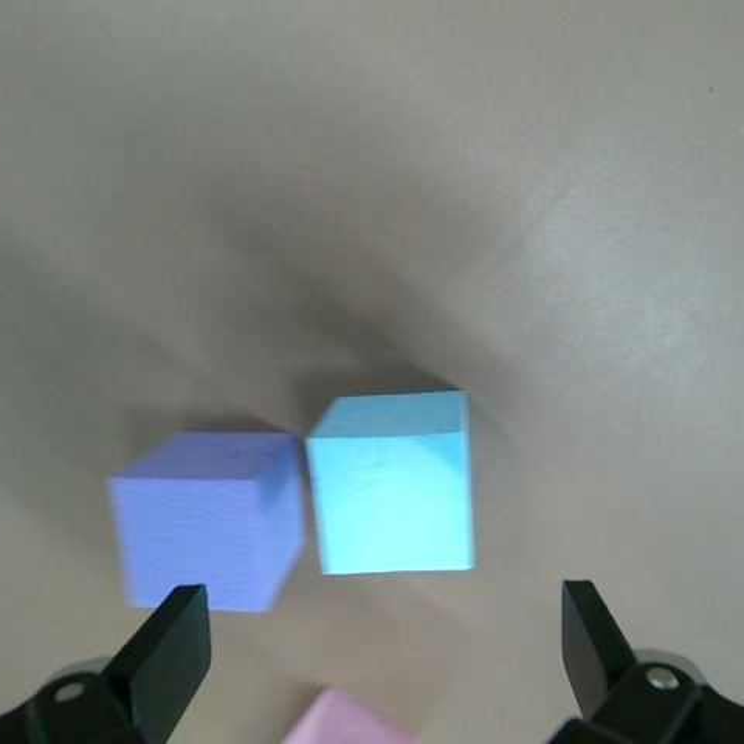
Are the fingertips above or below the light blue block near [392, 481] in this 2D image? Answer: Below
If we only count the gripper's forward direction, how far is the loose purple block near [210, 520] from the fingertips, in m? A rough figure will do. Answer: 0.08 m
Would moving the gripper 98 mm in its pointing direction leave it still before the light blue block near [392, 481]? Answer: No
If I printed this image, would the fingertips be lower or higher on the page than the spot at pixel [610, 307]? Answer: Lower
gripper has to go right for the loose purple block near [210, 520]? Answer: No
